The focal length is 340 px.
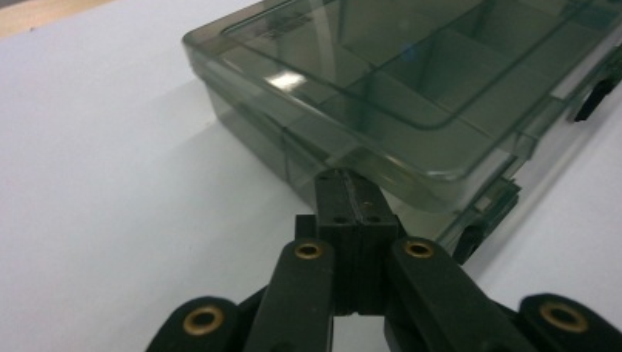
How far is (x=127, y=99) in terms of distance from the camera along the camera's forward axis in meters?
0.192

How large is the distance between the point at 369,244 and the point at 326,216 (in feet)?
0.039

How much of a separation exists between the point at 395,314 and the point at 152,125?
0.526ft

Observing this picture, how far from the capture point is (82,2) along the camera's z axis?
295 millimetres

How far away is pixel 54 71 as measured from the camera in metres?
0.206

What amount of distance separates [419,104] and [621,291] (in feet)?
0.353

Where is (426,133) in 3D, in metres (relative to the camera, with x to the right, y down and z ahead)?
(0.041, -0.015, 0.118)

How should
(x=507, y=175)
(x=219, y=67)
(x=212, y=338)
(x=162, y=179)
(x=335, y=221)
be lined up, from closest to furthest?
(x=212, y=338) < (x=335, y=221) < (x=507, y=175) < (x=219, y=67) < (x=162, y=179)

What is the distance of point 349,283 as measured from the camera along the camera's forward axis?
79 mm

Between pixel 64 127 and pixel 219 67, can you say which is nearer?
pixel 219 67

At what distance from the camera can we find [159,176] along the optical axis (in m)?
0.160

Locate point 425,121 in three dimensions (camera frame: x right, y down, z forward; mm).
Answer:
(42, -20, 122)

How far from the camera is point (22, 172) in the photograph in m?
0.161

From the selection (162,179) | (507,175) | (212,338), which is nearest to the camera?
(212,338)

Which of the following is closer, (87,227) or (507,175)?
(507,175)

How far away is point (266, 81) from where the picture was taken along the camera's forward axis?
0.131 metres

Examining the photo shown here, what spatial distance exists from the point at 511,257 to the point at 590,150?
8.4 centimetres

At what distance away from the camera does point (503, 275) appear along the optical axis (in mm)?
132

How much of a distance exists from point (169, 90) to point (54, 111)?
0.061 metres

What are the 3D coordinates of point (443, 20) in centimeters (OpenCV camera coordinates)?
(6.7, -7.8, 16.6)

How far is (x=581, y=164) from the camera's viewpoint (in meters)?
0.164

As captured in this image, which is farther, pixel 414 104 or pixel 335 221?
pixel 414 104

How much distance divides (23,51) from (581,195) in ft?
1.086
